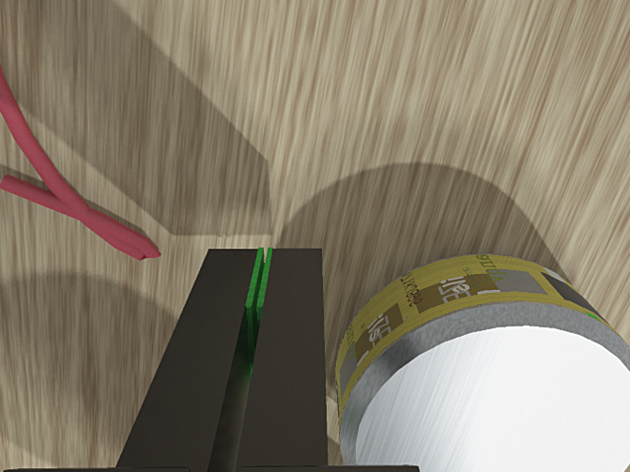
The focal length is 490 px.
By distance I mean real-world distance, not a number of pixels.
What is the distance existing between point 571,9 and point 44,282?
164mm

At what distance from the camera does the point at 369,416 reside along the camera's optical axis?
5.03 inches

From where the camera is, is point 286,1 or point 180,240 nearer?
point 286,1

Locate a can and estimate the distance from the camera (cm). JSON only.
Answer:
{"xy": [488, 378], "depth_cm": 12.3}

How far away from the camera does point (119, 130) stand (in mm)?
132

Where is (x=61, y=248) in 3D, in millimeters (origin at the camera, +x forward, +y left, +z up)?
(146, 74, -4)

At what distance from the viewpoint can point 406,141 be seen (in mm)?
133

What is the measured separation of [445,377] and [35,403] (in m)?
0.14

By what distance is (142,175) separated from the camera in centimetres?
13.7

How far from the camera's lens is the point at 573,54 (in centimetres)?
12.4

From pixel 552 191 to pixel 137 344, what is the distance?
0.14m

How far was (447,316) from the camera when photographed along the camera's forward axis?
0.393 ft

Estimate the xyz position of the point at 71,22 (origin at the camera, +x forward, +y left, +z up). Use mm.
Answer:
(121, 59, 52)

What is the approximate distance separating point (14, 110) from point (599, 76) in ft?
0.49

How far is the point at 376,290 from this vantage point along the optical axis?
0.15 m

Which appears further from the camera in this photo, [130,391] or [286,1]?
[130,391]

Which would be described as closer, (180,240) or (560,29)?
(560,29)

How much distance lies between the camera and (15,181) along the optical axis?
0.13 meters
